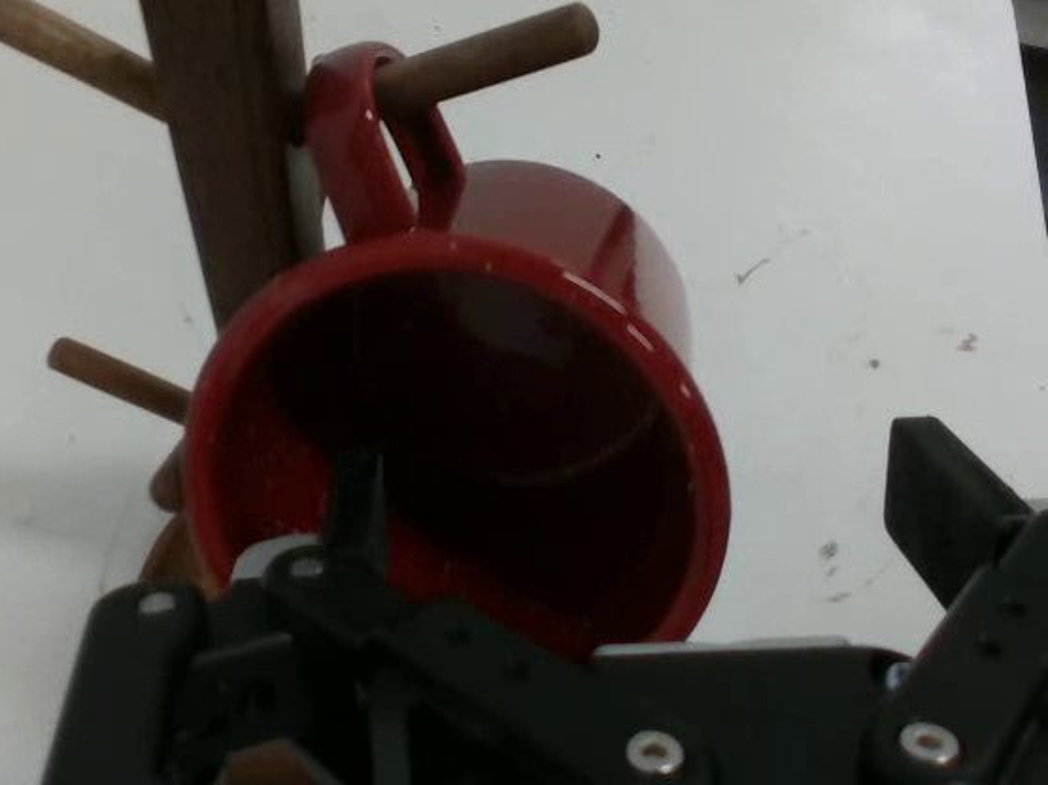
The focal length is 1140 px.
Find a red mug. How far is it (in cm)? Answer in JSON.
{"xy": [491, 333], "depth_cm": 27.4}
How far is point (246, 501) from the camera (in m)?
0.23
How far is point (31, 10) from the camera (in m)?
0.21
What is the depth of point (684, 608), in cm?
21.1
